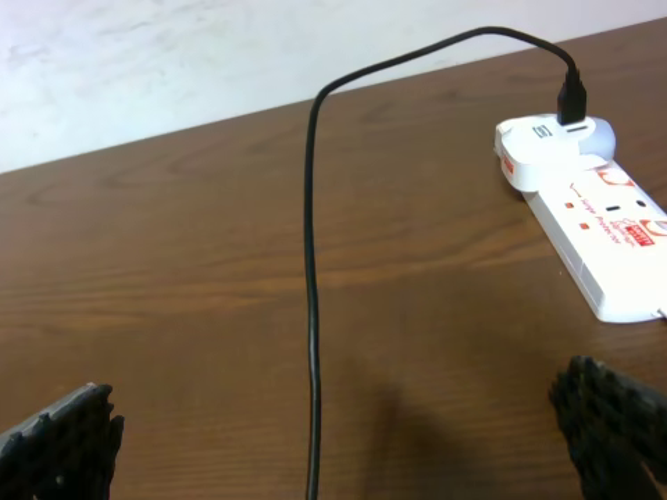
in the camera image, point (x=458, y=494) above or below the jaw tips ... below
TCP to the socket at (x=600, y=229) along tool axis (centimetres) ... 18.4
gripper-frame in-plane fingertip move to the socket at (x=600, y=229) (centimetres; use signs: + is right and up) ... (17.2, -3.3)
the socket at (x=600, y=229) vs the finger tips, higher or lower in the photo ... higher
